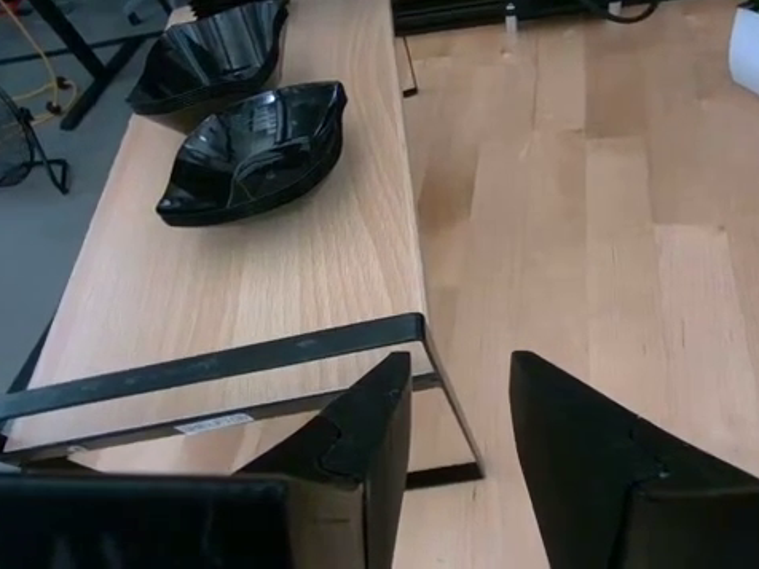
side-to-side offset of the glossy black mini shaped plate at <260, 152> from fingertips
Left: 8.2cm
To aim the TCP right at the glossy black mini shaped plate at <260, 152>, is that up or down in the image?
Up
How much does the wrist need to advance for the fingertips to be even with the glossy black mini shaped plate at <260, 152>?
Around 16.5cm
